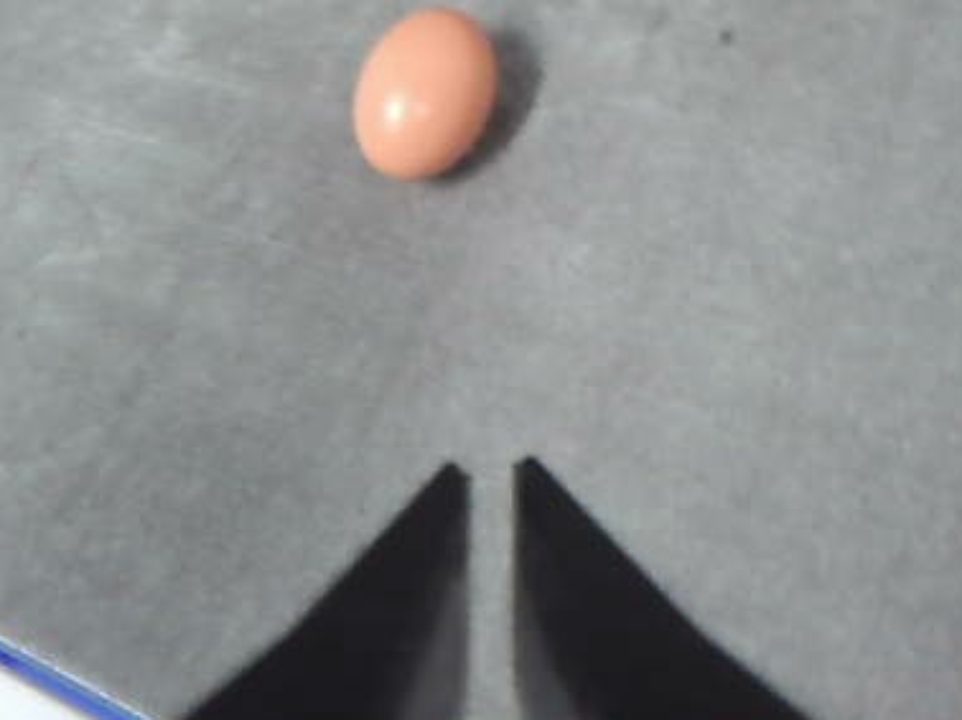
Edge to edge, the egg seen at 428,82 spans 43 mm.
The camera's distance to the egg seen at 428,82 comes out to 353 mm.
